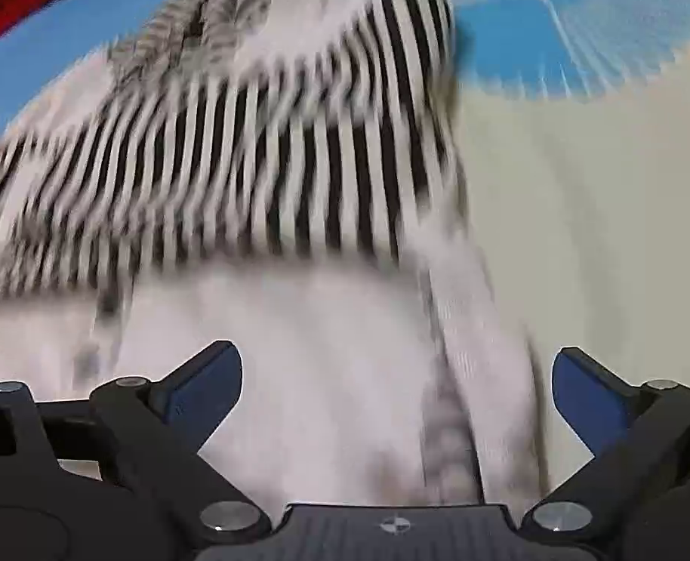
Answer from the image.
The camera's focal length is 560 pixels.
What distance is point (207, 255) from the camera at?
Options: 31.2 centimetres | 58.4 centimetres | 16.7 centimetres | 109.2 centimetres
31.2 centimetres
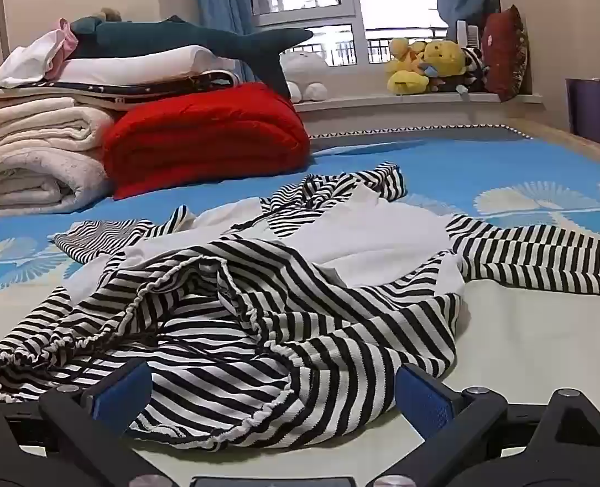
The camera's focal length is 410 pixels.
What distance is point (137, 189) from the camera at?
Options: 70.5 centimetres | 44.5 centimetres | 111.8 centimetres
111.8 centimetres
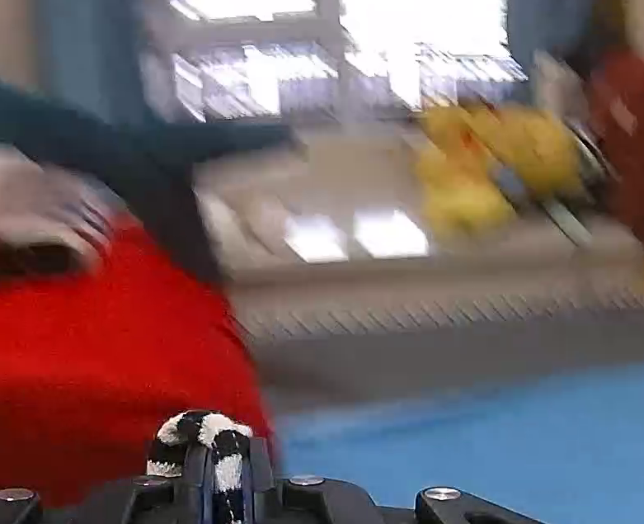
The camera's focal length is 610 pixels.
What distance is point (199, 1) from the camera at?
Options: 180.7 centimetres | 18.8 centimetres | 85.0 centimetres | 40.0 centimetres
180.7 centimetres
